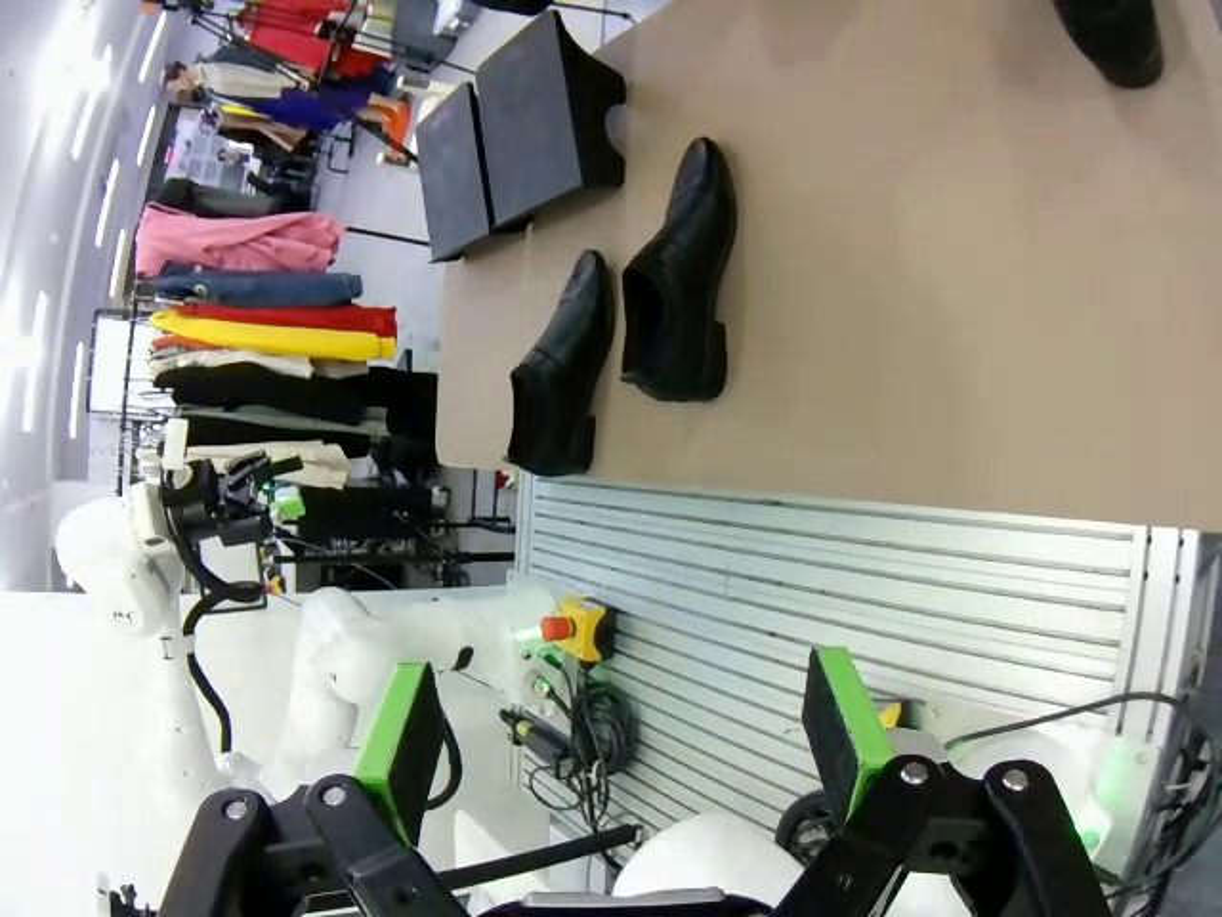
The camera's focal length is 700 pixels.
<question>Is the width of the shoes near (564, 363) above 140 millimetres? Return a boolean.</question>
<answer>false</answer>
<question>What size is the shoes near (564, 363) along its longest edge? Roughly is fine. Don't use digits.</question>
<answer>two hundred sixty-six millimetres</answer>
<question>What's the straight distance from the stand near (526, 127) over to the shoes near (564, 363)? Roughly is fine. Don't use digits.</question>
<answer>three hundred thirty-one millimetres</answer>
